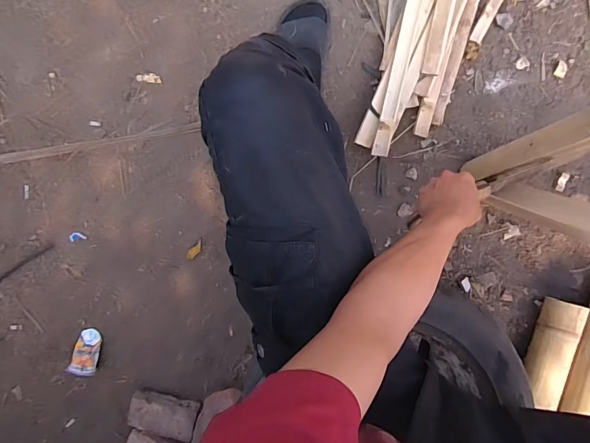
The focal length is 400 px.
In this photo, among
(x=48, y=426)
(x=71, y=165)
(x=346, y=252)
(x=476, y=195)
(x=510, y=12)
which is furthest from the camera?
(x=48, y=426)

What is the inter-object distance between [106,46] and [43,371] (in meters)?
0.82

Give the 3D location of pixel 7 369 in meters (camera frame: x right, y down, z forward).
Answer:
(-0.738, 0.381, 1.026)

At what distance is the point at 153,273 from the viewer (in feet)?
3.07

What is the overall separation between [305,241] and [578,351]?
76.5 centimetres

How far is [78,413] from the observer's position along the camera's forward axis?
100.5 cm

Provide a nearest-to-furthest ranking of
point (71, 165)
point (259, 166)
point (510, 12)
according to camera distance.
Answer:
point (259, 166), point (510, 12), point (71, 165)

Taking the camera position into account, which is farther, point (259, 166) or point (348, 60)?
point (348, 60)

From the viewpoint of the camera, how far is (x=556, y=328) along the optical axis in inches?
31.62

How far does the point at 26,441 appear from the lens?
1.03 metres

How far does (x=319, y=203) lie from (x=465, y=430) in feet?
1.03

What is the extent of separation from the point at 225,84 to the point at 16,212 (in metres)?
0.85

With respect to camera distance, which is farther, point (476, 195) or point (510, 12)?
point (510, 12)

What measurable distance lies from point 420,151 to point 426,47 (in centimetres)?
20.9

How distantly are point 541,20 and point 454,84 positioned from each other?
0.695 ft

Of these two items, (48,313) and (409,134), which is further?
(48,313)

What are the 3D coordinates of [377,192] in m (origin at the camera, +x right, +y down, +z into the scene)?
(0.184, -0.066, 0.883)

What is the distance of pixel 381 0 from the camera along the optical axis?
82.7 cm

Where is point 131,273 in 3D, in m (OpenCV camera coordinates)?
(-0.387, 0.122, 0.941)

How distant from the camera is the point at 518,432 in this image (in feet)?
1.60

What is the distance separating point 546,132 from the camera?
59.8 cm

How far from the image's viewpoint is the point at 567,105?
824 mm

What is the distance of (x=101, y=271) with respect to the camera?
3.156ft
